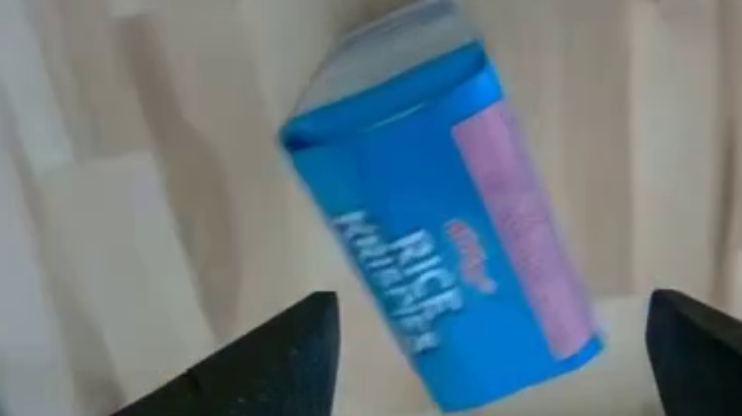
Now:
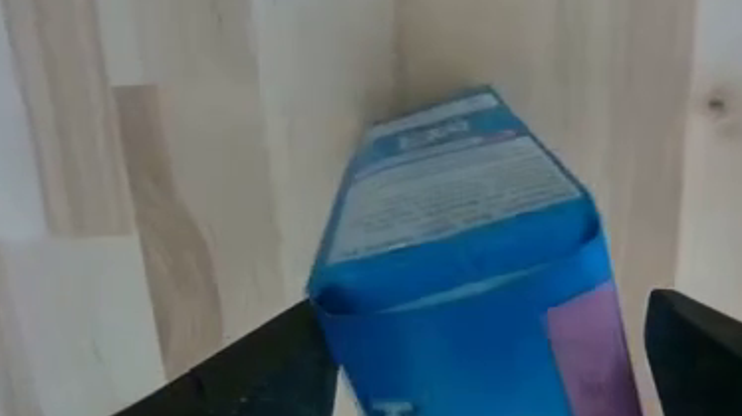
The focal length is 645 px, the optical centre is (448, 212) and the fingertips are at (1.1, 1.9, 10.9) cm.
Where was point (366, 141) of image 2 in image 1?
[334, 48]
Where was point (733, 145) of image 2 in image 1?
[672, 27]
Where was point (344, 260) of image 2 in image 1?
[302, 115]
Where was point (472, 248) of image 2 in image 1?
[395, 89]
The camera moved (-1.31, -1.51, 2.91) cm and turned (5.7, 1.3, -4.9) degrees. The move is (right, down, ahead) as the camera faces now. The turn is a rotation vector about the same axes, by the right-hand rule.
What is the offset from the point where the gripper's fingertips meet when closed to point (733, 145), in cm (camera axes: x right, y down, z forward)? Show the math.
Same point in image 1: (672, 27)
Lens distortion: small
With the camera's turn undone = (672, 27) rotated by (-5.7, -1.3, 4.9) degrees = (663, 114)
Parallax in x = 663 − 733 = -70 px
Pixels from centre = 663 − 448 = 215 px
Depth = (focal length × move right − pixels from centre × move ahead) / parallax = (645 × (-1.31) − 215 × 2.91) / (-70) = (-844.95 − 625.65) / (-70) = -1470.6 / (-70) = 21.0 cm
Right of the camera = (x − centre x) × depth / focal length = (733 − 448) × 21.0 / 645 = 9.3 cm
Down from the camera = (y − centre y) × depth / focal length = (145 − 212) × 21.0 / 645 = -2.2 cm
From the fingertips = (right, down, depth) − fingertips = (9.3, -2.2, 21.0) − (1.1, 1.9, 10.9) = (8.2, -4.1, 10.1) cm
Would the fingertips close on that exact spot? no
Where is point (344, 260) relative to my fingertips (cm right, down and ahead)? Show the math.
Same point in image 1: (302, 115)
Lens distortion: small
With the camera's turn undone = (302, 115) rotated by (-5.7, -1.3, 4.9) degrees = (294, 167)
Parallax in y = 167 − 260 = -93 px
Pixels from centre = 167 − 212 = -45 px
Depth = (focal length × move down − pixels from centre × move ahead) / parallax = (645 × (-1.51) − (-45) × 2.91) / (-93) = (-973.95 − (-130.95)) / (-93) = -843 / (-93) = 9.1 cm
Right of the camera = (x − centre x) × depth / focal length = (344 − 448) × 9.1 / 645 = -1.5 cm
Down from the camera = (y − centre y) × depth / focal length = (260 − 212) × 9.1 / 645 = 0.7 cm
From the fingertips = (right, down, depth) − fingertips = (-1.5, 0.7, 9.1) − (1.1, 1.9, 10.9) = (-2.6, -1.2, -1.8) cm
Would the fingertips close on that exact spot? maybe
